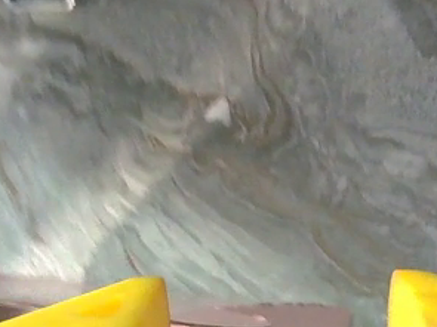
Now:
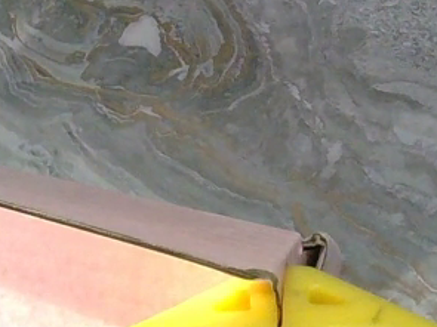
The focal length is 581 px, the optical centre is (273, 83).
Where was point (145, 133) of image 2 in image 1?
[219, 179]
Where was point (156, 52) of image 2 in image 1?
[227, 123]
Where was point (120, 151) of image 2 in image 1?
[204, 192]
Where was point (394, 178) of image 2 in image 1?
[383, 200]
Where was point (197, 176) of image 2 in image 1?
[251, 206]
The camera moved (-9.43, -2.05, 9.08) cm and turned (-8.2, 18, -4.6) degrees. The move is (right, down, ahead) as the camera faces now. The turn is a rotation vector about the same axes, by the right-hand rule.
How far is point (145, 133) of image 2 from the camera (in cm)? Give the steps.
Match in image 1: (219, 179)
Lens distortion: small
With the camera's turn undone = (219, 179) rotated by (8.2, -18, 4.6) degrees = (20, 86)
Shift in x = 20 - 145 = -125 px
Pixels from centre = 20 - 273 = -253 px
Depth = (focal length × move right - pixels from centre × move ahead) / shift = (581 × (-9.43) - (-253) × 9.08) / (-125) = (-5478.83 - (-2297.24)) / (-125) = -3181.59 / (-125) = 25.5 cm
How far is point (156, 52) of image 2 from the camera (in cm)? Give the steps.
Match in image 1: (227, 123)
Lens distortion: small
With the camera's turn undone = (227, 123) rotated by (8.2, -18, 4.6) degrees = (32, 27)
Shift in x = 32 - 156 = -124 px
Pixels from centre = 32 - 273 = -241 px
Depth = (focal length × move right - pixels from centre × move ahead) / shift = (581 × (-9.43) - (-241) × 9.08) / (-124) = (-5478.83 - (-2188.28)) / (-124) = -3290.55 / (-124) = 26.5 cm
